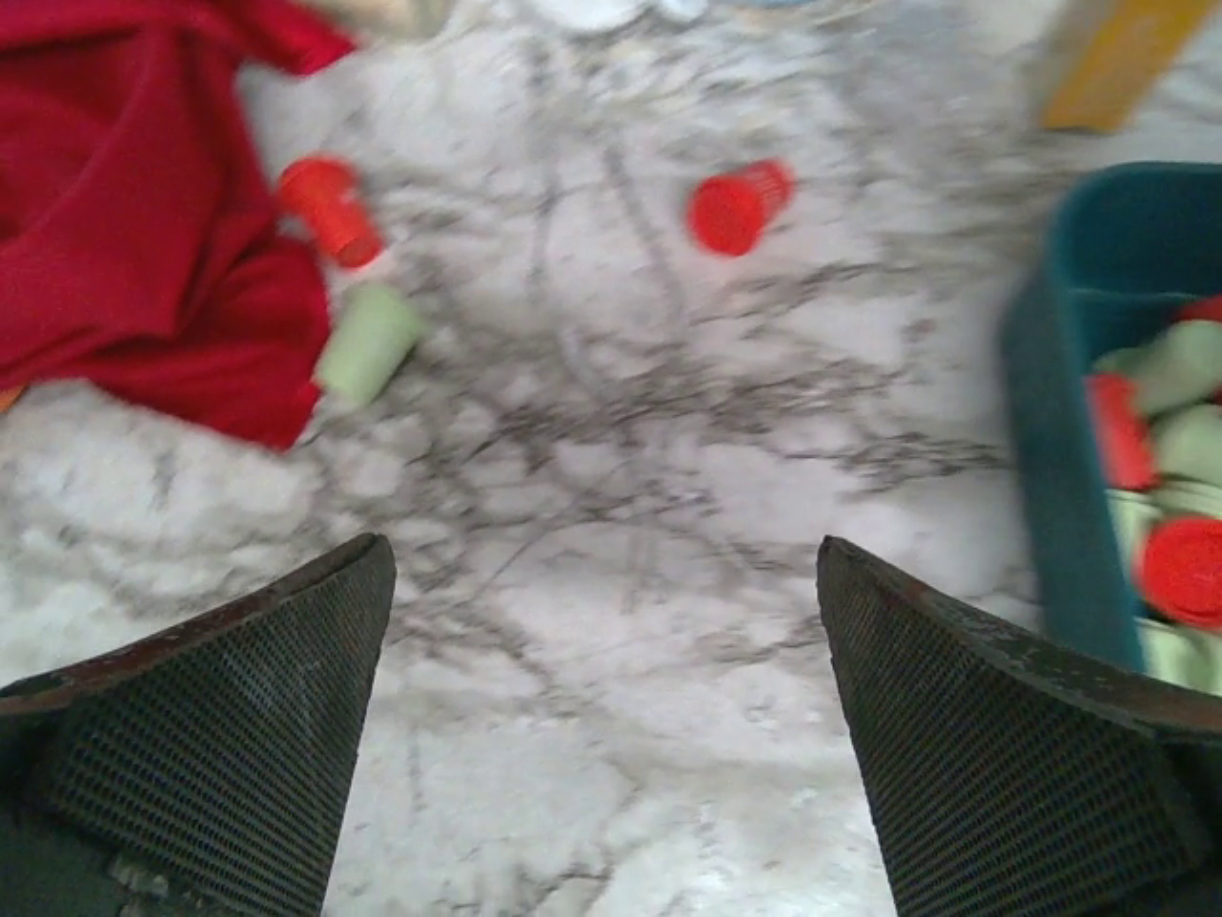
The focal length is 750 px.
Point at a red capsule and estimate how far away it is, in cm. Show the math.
Position in the image: (736, 207)
Endpoints: (701, 249), (770, 159)
Span in the image = √((770 − 701)² + (249 − 159)²) = 113 px
Real span ≈ 4.9 cm
Depth = focal length × real span ÷ span in the image = 750 × 4.9 ÷ 113 = 32.5 cm
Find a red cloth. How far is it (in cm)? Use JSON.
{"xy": [132, 211], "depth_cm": 26.0}
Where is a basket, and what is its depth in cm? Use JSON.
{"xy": [1060, 440], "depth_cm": 25.7}
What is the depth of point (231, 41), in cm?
33.2
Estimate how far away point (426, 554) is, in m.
0.28
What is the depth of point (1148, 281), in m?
0.33
